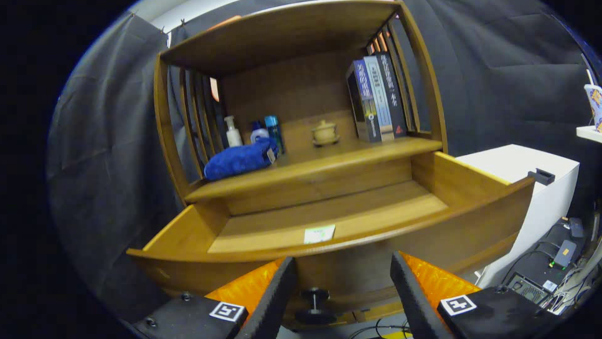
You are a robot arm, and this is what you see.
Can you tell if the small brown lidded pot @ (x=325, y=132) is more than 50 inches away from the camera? no
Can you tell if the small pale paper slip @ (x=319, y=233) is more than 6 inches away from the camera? yes
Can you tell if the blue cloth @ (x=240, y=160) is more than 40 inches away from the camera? no
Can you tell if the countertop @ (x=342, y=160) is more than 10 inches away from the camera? yes
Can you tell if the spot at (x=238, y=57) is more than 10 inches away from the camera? yes
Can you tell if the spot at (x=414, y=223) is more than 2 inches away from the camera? yes
